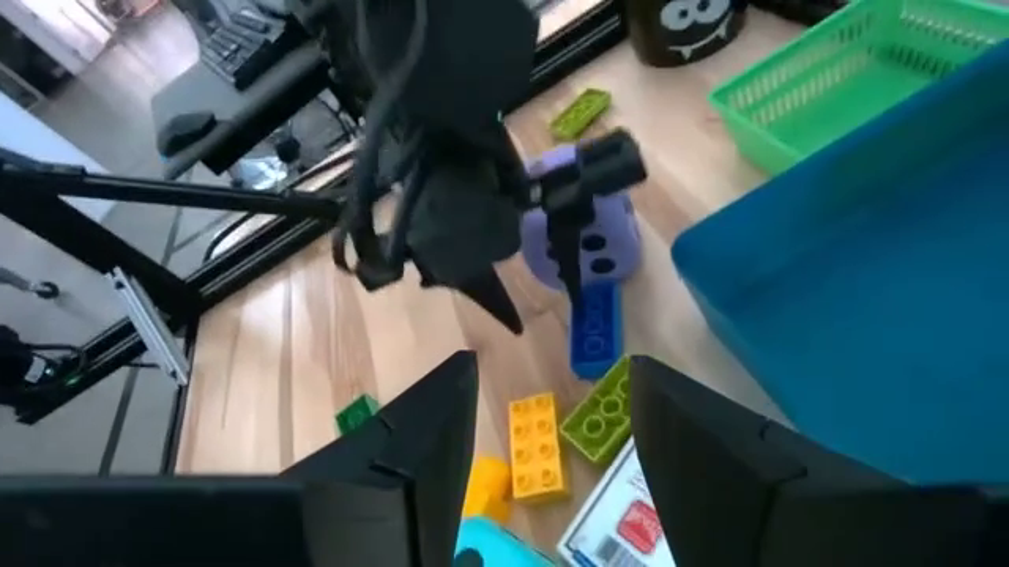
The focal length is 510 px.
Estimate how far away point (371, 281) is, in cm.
31.2
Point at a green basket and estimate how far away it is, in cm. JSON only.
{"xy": [891, 44], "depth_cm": 38.0}
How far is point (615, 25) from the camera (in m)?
0.58
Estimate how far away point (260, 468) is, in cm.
44.2
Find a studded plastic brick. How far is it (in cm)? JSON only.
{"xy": [538, 485], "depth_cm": 30.3}
